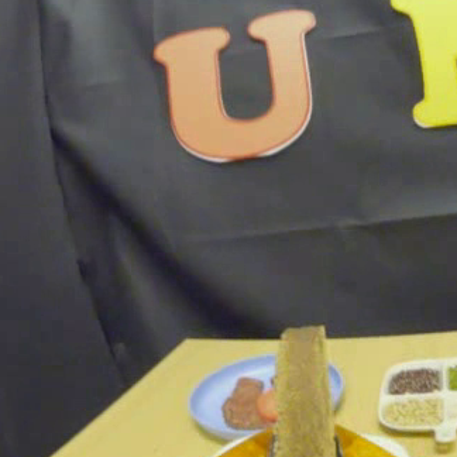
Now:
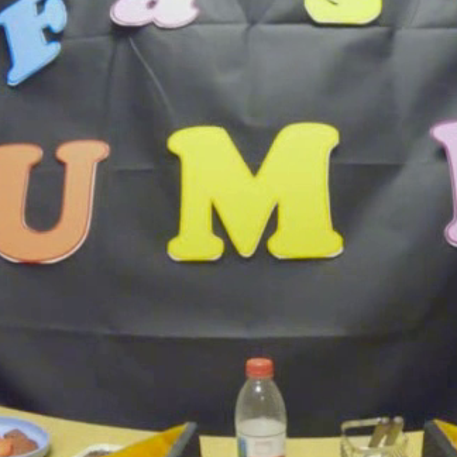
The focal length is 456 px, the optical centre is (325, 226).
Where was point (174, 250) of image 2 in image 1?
[421, 116]
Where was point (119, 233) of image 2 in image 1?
[349, 106]
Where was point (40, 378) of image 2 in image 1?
[273, 293]
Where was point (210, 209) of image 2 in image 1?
[456, 66]
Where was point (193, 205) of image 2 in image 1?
[436, 64]
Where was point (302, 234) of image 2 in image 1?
out of view
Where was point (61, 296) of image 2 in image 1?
[289, 191]
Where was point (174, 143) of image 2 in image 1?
[398, 0]
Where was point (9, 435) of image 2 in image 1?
[278, 371]
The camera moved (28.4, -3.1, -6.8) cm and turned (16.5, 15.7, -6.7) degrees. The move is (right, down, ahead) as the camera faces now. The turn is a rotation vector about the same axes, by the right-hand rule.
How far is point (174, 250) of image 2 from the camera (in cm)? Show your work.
In image 1: (421, 116)
Lens distortion: too large to triangulate
Depth ≈ 90.4 cm
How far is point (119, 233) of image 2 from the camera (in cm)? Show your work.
In image 1: (349, 106)
Lens distortion: too large to triangulate
Depth ≈ 89.6 cm
